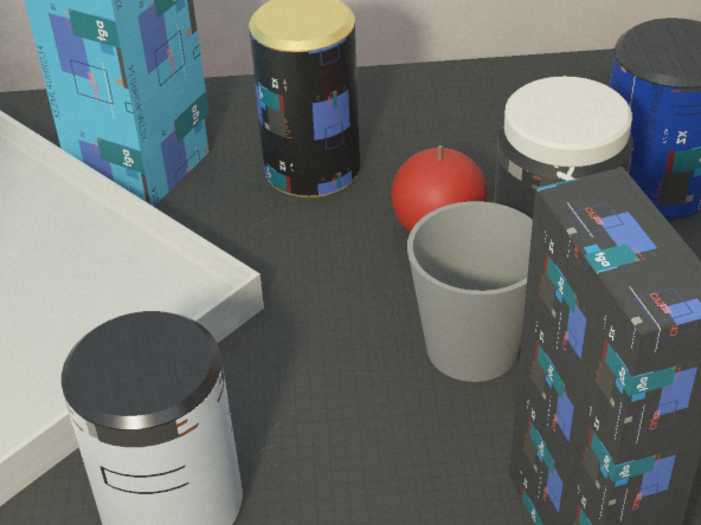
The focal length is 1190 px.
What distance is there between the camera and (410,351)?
0.691m

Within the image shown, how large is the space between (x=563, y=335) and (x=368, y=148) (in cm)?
36.2

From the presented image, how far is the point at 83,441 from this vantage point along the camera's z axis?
1.775ft

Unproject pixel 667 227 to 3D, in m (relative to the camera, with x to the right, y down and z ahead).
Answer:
(0.125, -0.014, 0.471)

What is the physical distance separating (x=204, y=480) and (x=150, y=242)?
246 millimetres

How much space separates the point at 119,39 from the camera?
2.321 ft

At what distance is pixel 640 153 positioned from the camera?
735mm

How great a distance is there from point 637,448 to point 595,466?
0.099ft

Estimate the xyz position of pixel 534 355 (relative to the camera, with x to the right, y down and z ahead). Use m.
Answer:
(0.084, 0.042, 0.542)

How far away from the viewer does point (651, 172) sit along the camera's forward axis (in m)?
0.739

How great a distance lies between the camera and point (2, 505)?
619 millimetres

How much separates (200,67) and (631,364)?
443 millimetres

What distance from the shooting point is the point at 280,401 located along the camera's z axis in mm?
666

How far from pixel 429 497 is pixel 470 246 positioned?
14.9 centimetres

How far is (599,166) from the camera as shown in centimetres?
64.2

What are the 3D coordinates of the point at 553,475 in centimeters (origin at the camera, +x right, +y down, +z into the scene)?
(9.5, 10.0, 55.6)

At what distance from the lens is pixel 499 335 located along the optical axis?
64.1 centimetres

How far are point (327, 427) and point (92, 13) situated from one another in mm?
283
